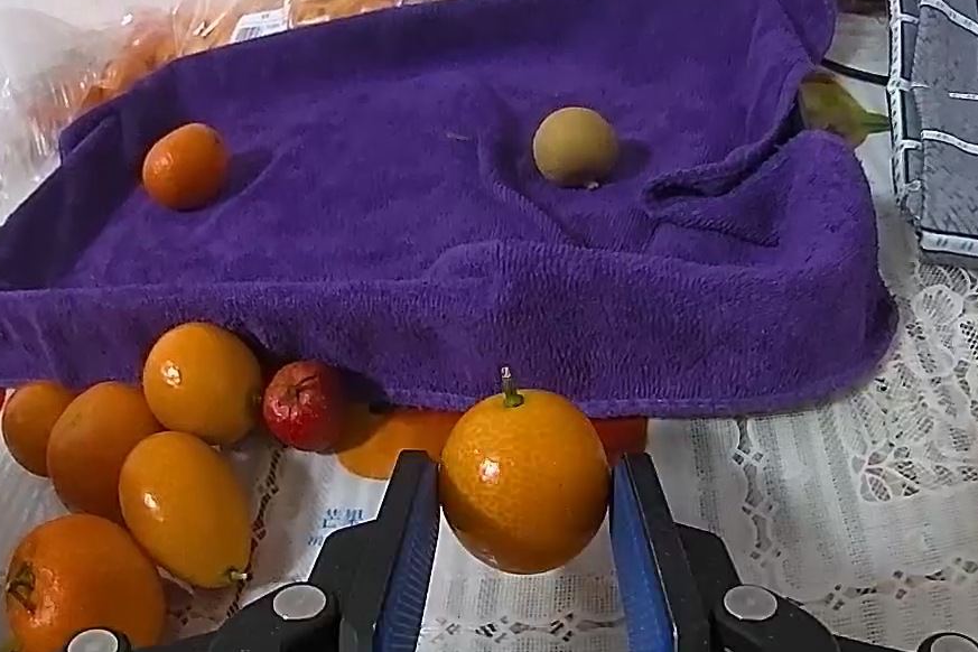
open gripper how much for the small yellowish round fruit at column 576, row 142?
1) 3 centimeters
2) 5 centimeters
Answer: 1
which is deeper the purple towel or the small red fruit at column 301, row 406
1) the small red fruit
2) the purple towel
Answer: 2
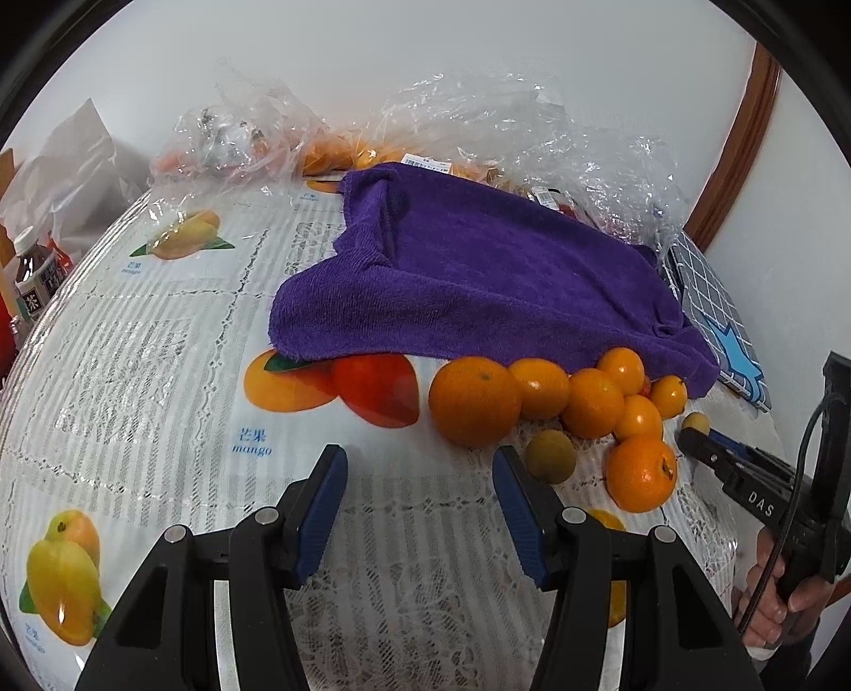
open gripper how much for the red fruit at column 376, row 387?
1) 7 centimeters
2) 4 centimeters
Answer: 2
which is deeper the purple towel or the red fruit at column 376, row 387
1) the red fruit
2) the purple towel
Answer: 2
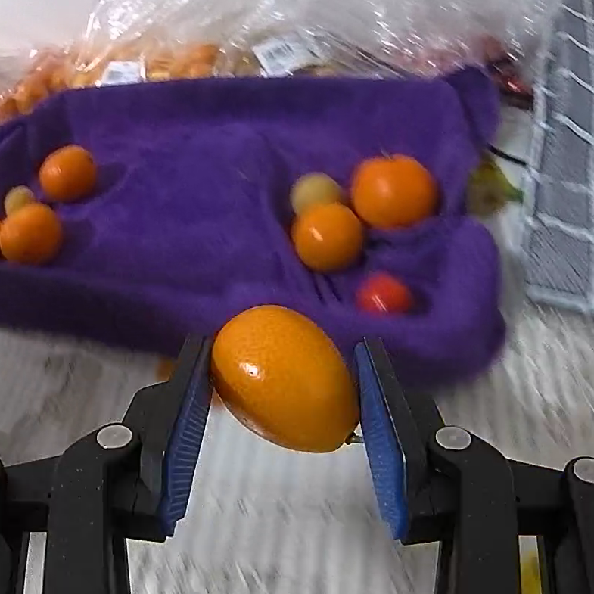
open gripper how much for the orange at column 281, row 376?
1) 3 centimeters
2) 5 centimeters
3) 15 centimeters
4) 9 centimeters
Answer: 1
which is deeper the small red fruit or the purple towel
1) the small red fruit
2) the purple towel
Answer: 2
